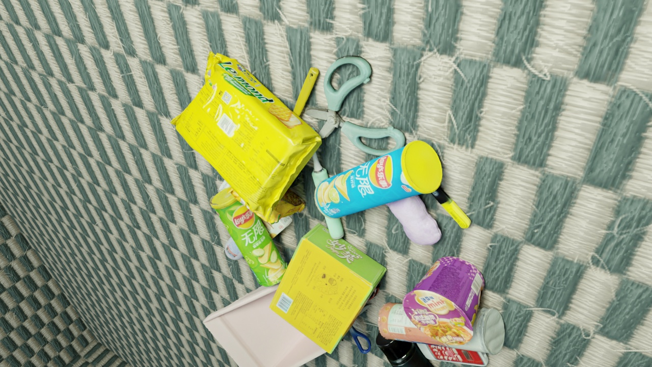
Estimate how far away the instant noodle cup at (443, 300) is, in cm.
72.8
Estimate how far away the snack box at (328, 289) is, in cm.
89.6
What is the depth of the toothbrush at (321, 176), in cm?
80.0
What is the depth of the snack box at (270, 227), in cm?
95.8
